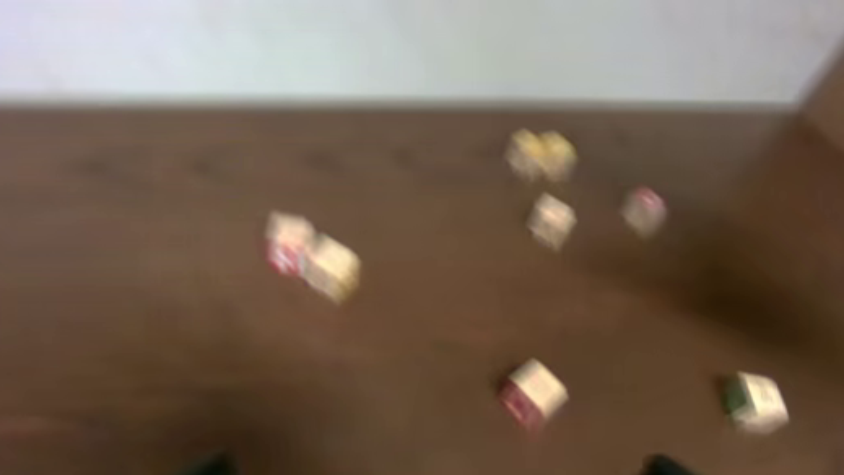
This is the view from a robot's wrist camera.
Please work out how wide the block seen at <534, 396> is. 40 millimetres
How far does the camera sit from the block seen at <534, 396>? 380 millimetres
